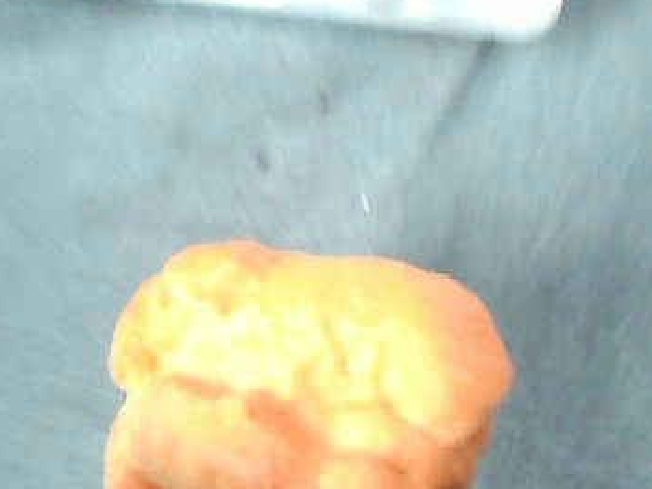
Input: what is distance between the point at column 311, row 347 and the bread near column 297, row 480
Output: 0.016 m
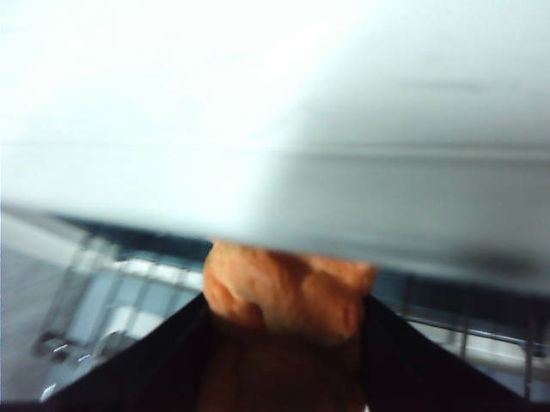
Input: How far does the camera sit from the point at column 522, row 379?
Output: 0.190 m
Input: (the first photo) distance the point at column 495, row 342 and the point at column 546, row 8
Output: 0.111 m
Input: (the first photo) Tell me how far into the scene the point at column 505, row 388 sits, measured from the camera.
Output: 0.098 m
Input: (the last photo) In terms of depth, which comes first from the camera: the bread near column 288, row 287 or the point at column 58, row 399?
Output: the point at column 58, row 399
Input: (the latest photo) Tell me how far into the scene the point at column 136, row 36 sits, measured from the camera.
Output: 0.121 m
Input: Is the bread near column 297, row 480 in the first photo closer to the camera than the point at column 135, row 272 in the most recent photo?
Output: yep
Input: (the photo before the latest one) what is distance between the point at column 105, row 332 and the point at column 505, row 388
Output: 0.146 m
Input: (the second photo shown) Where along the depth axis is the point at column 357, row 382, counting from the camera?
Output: 0.095 m
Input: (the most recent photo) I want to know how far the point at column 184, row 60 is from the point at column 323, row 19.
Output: 0.057 m
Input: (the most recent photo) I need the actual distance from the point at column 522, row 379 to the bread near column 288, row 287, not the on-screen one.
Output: 0.167 m
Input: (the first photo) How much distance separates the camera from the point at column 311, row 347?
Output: 0.095 m
